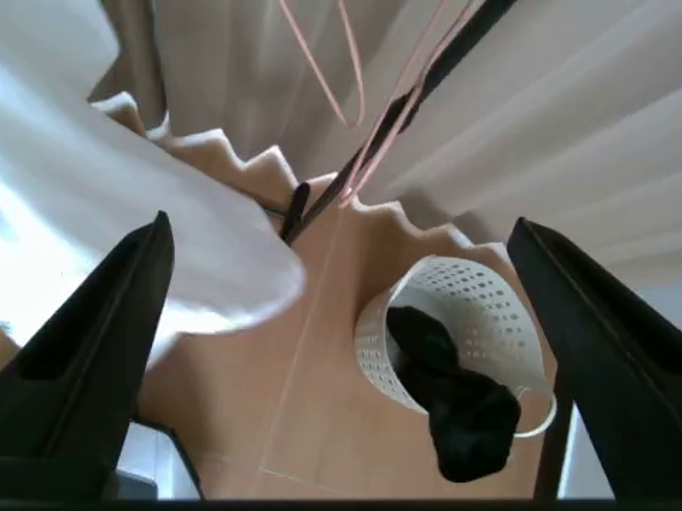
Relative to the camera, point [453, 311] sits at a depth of 1391 millimetres.
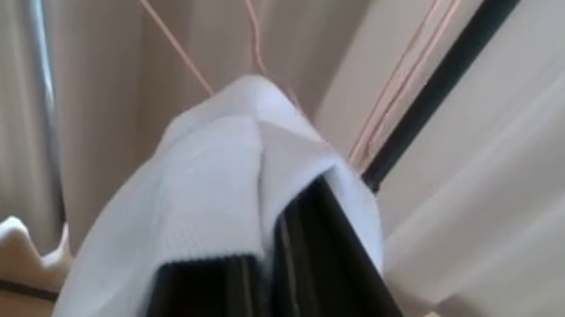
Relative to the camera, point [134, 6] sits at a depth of 765 millimetres.
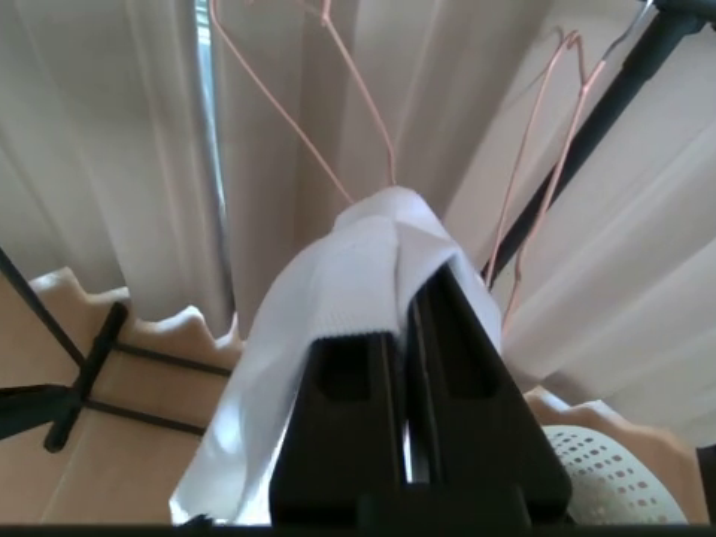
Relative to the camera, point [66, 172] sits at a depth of 936 millimetres.
